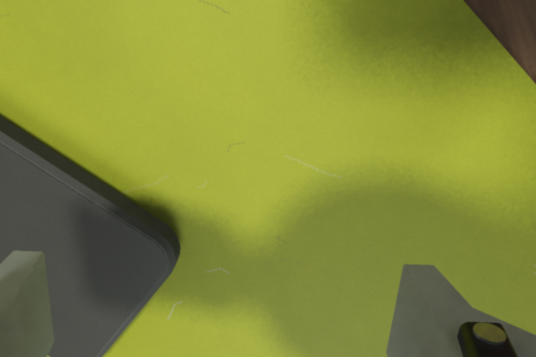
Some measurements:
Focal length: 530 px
The phone sideways from the fingers: how far?
[a] 0.055 m to the left
[b] 0.055 m to the right
=> a
How far does point x=101, y=97 sit from the gripper fingertips?
[a] 0.059 m
[b] 0.041 m
[c] 0.029 m
[d] 0.020 m
=> a
Operator check: point x=498, y=261 left or right of TCP?
[a] left
[b] right
=> b
Which direction, left or right, aligns the end effector with point x=105, y=156?
[a] left
[b] right
=> a
